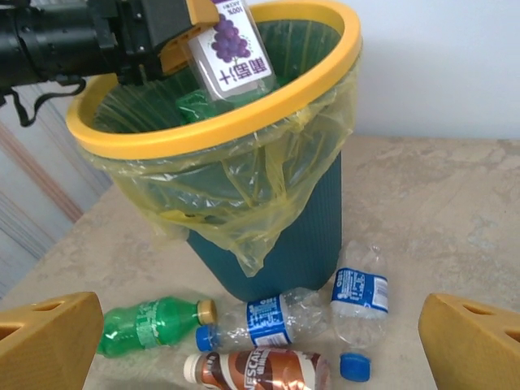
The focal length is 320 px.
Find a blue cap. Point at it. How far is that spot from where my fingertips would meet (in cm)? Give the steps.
Where the fingertips would meet: at (260, 308), depth ≈ 9.4 cm
Blue cap: at (354, 366), depth ≈ 32.6 cm
Ahead = object depth - fingertip depth = 32.6 - 9.4 = 23.2 cm
Right of the fingertips ≈ 9.8 cm
Down from the fingertips ≈ 14.4 cm
Distance = √(ahead² + right² + down²) = √(23.2² + 9.8² + 14.4²) = 29.0 cm
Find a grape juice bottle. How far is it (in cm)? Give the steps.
Location: (233, 68)
Edge pixels: (192, 66), (260, 39)
Apparent size = √((260 - 192)² + (66 - 39)²) = 73 px
True size ≈ 6.8 cm
Depth = focal length · true size / apparent size = 320 · 6.8 / 73 = 29.8 cm
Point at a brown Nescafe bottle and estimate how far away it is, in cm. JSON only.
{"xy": [261, 369], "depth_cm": 31.8}
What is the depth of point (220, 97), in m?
0.287
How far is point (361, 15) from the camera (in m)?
0.511
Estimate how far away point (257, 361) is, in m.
0.325
